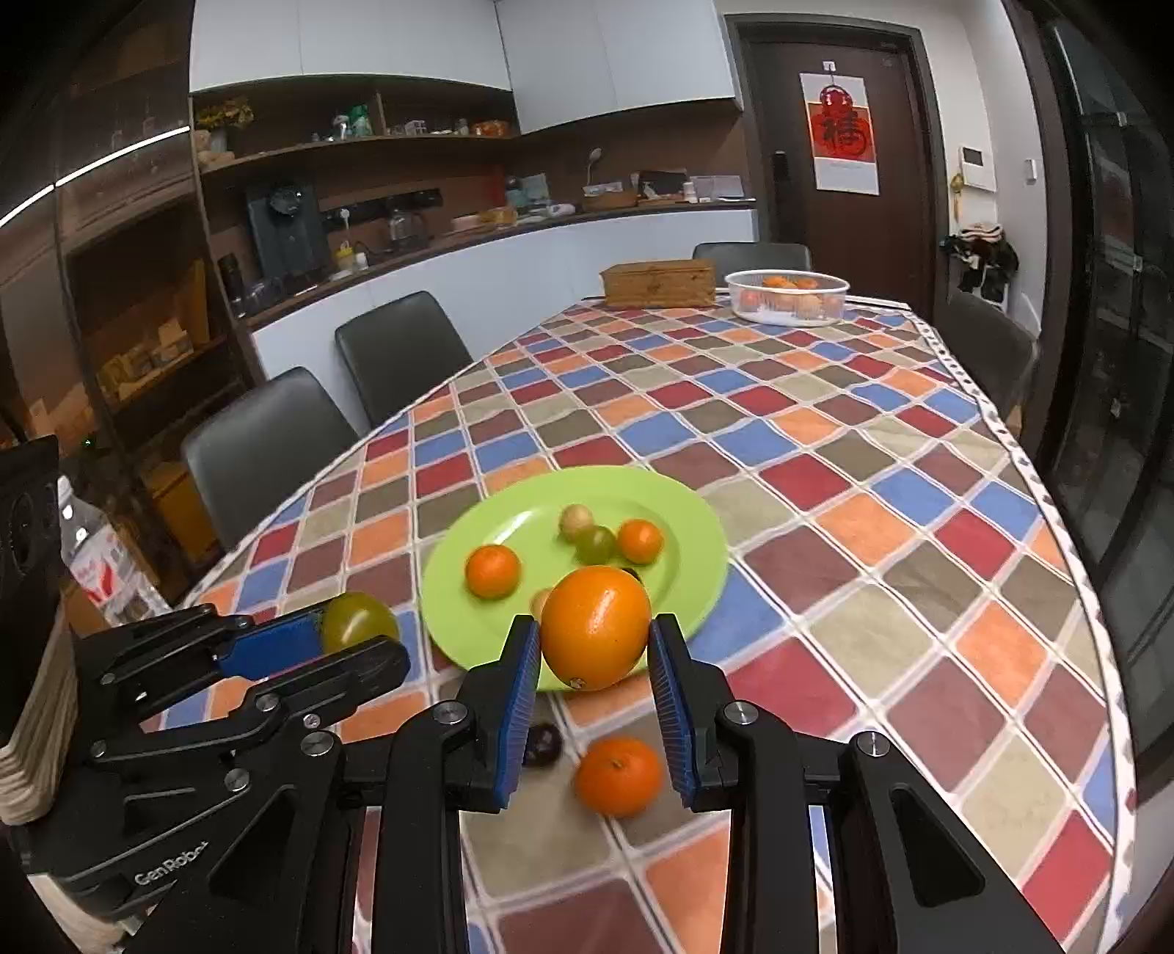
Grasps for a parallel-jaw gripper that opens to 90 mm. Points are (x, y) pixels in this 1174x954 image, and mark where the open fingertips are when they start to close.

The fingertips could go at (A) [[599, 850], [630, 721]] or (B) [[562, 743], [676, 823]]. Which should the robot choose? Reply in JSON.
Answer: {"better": "A", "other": "blocked"}

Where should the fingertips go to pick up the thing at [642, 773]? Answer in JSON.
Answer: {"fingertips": [[620, 837], [621, 734]]}

